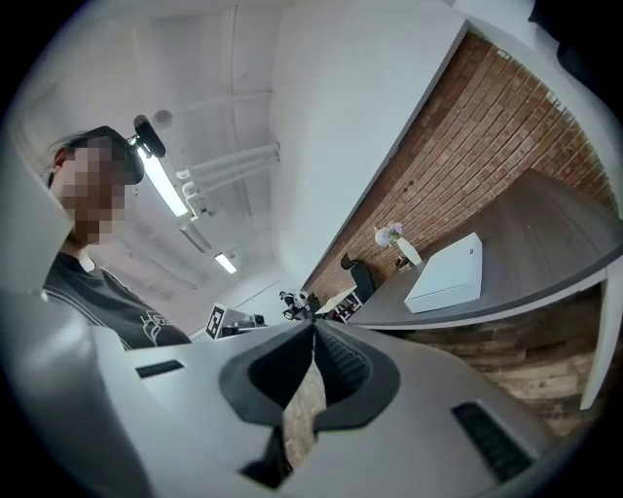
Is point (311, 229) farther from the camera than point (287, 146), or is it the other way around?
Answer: Point (311, 229)
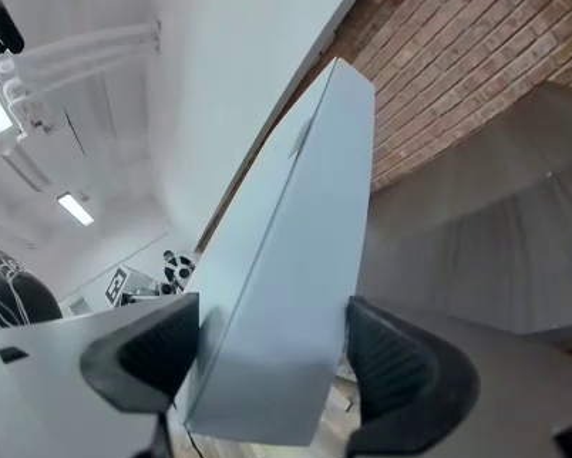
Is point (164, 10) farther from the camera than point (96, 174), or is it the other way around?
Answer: Point (96, 174)
